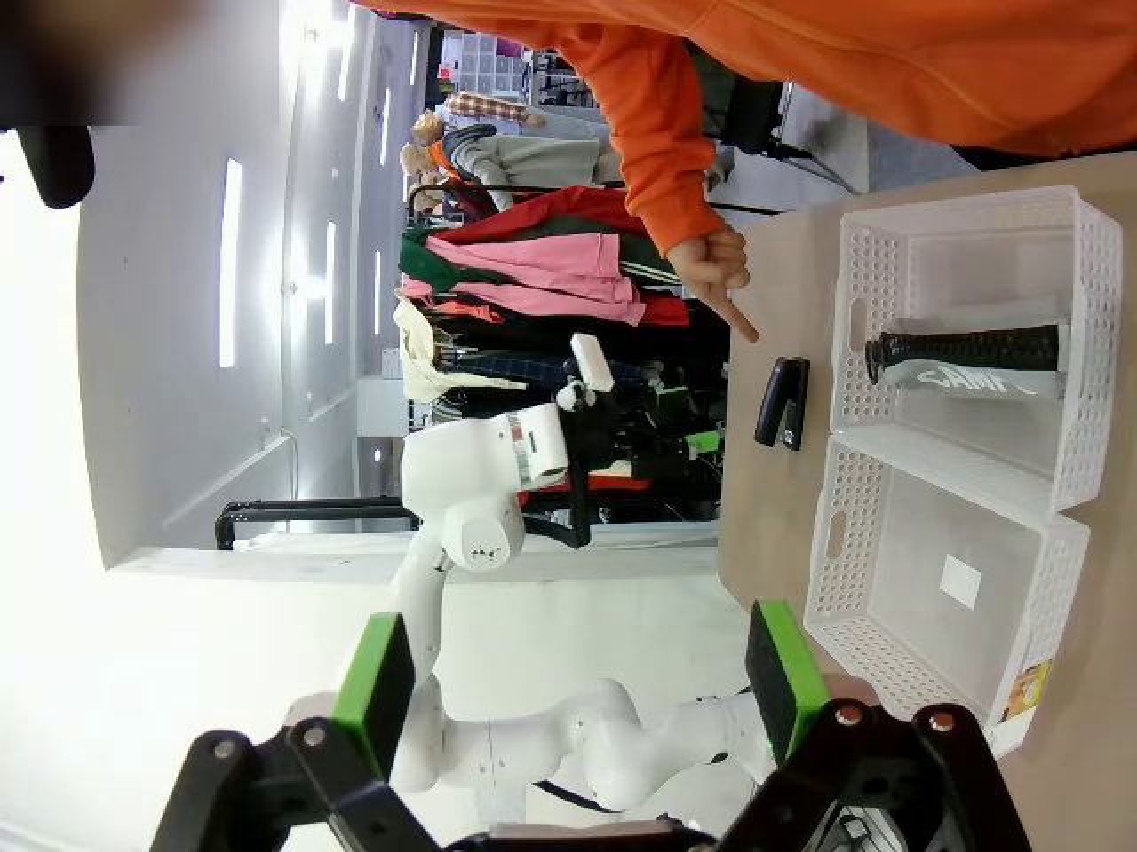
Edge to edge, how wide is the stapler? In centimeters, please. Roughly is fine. 6cm.
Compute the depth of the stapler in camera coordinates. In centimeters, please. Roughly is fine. 78cm.
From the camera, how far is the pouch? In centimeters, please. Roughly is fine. 39cm.
